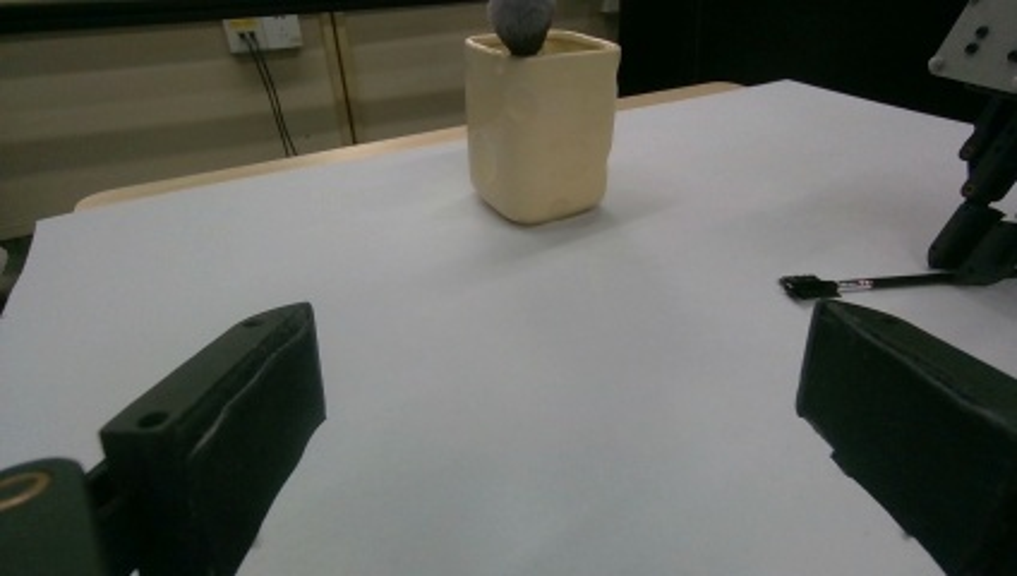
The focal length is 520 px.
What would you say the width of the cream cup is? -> 9.4 centimeters
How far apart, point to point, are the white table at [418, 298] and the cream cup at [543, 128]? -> 12.6 centimeters
